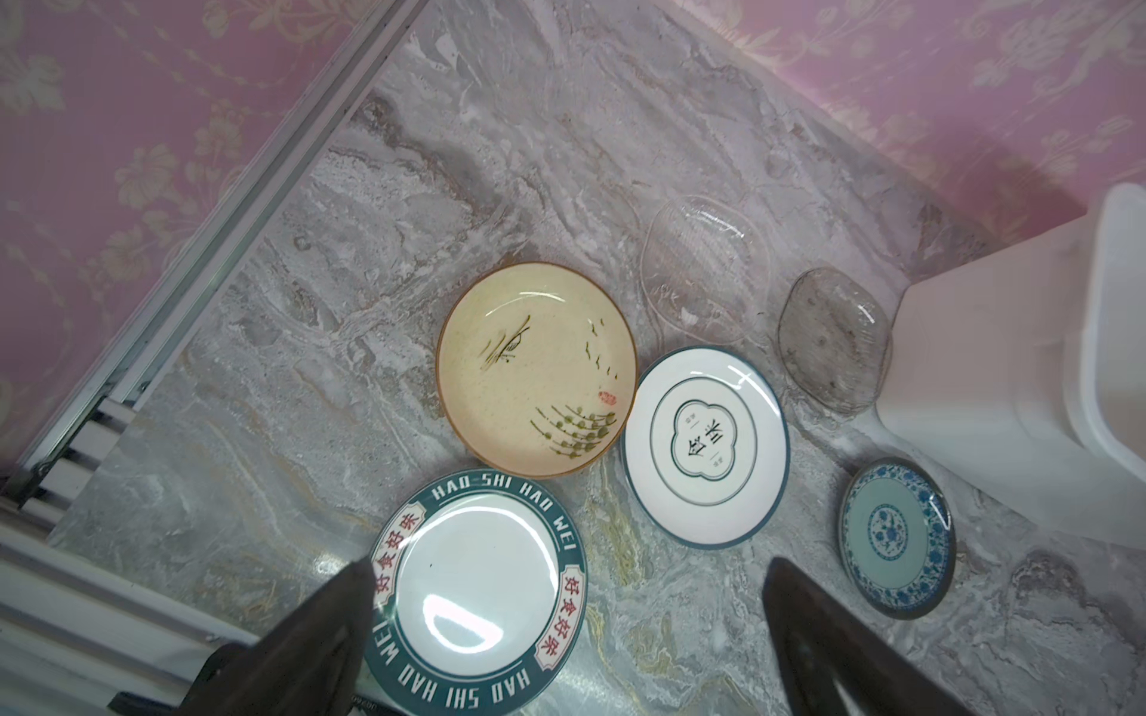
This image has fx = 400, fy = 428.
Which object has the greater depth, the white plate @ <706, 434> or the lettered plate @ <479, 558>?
the white plate
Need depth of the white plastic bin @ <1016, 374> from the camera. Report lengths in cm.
approx. 33.7 cm
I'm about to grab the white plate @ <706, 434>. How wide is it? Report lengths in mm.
approx. 173 mm
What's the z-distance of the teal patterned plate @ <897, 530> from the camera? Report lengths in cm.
approx. 44.2 cm
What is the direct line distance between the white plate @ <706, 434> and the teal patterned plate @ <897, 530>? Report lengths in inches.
approx. 9.8 in
